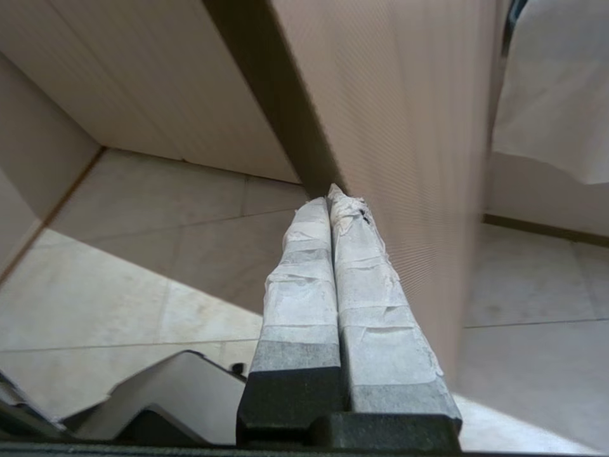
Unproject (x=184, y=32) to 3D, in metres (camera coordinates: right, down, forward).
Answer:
(-0.212, -0.347, 0.716)

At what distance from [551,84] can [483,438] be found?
0.555 meters

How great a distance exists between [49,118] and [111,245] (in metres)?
0.493

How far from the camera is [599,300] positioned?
73.1 cm

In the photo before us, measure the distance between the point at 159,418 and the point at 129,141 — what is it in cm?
96.1

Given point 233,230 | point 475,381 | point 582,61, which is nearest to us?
point 582,61

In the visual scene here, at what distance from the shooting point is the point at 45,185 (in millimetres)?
1348

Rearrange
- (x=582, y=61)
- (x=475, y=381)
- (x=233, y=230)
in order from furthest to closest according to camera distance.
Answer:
(x=233, y=230) → (x=475, y=381) → (x=582, y=61)

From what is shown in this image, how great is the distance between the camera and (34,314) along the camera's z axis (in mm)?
1166

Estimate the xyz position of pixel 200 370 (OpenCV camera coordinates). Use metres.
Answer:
(-0.162, 0.220, 0.624)

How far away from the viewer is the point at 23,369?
41.59 inches

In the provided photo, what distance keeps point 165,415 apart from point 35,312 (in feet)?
2.700

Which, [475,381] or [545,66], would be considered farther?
[475,381]

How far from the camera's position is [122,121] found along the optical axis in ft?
3.859

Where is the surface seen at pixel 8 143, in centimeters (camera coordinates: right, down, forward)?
(-91.2, -26.1, 122.6)

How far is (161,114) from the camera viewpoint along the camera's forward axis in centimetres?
103.0

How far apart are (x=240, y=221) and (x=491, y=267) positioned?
2.052ft

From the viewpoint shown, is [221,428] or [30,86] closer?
[221,428]

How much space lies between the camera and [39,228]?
4.461ft

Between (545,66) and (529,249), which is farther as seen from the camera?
(529,249)

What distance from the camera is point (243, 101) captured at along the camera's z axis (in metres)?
0.828

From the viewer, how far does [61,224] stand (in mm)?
1353

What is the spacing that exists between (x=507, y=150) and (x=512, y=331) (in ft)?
1.103
